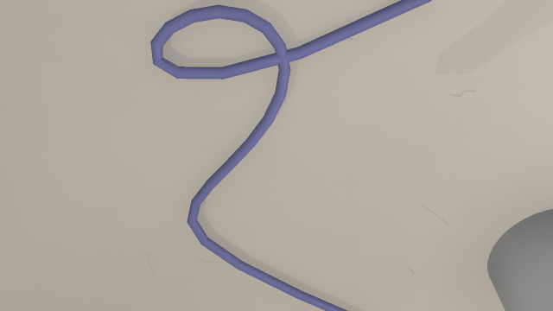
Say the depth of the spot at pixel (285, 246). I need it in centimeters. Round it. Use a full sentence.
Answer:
The camera sees the spot at pixel (285, 246) at a depth of 20 centimeters.
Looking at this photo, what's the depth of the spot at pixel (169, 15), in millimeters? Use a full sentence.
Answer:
The spot at pixel (169, 15) appears at a camera distance of 150 millimeters.
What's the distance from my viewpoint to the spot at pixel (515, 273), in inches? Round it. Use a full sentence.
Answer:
Measured from the camera, the spot at pixel (515, 273) is 7 inches away.
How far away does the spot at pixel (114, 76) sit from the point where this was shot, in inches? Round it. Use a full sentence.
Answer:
Measured from the camera, the spot at pixel (114, 76) is 6 inches away.
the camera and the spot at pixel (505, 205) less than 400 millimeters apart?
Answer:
yes
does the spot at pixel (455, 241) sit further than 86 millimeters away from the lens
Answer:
yes
